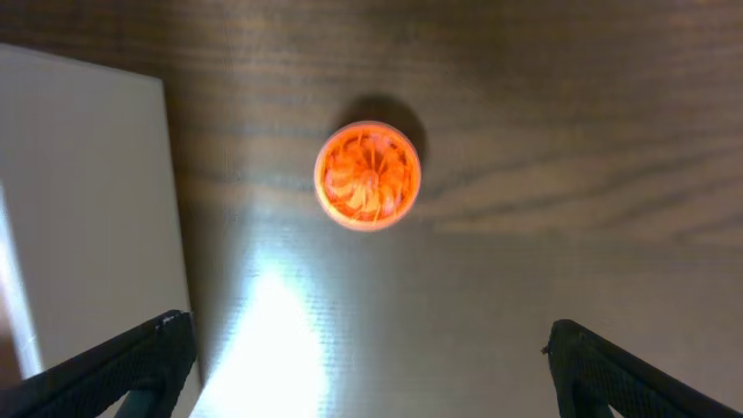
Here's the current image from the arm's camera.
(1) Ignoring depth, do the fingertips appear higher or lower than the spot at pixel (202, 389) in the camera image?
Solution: Higher.
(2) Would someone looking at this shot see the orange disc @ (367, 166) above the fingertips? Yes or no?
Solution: Yes.
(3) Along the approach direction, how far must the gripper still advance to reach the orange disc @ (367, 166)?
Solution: 10.1 cm.
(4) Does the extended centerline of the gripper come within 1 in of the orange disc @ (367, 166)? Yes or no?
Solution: Yes.
